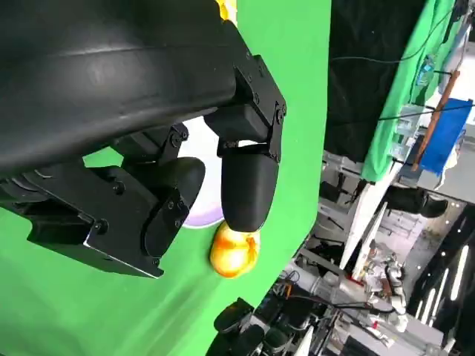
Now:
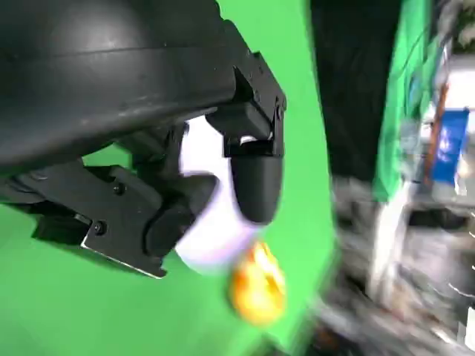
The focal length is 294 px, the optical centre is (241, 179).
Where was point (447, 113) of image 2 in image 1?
[450, 102]
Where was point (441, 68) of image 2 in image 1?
[458, 51]
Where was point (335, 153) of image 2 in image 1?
[332, 125]
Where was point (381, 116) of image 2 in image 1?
[386, 95]
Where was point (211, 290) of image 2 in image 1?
[193, 247]
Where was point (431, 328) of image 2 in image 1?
[388, 298]
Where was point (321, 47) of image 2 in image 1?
[340, 11]
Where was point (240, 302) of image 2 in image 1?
[219, 261]
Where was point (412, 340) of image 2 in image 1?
[369, 306]
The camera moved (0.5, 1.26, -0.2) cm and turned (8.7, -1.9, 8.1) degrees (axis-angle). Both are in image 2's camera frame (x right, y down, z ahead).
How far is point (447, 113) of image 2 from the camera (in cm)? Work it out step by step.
Same point in image 1: (450, 102)
Lens distortion: small
Corrected for the turn = (450, 102) rotated by (-8.7, 1.9, -8.1) degrees = (447, 118)
Shift in y = 118 - 113 = 5 px, too small to triangulate
Depth ~ 90.9 cm
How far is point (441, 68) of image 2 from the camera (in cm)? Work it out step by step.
Same point in image 1: (458, 51)
Lens distortion: small
Corrected for the turn = (458, 51) rotated by (-8.7, 1.9, -8.1) degrees = (443, 71)
Shift in y = 71 - 68 = 3 px, too small to triangulate
Depth ~ 136.4 cm
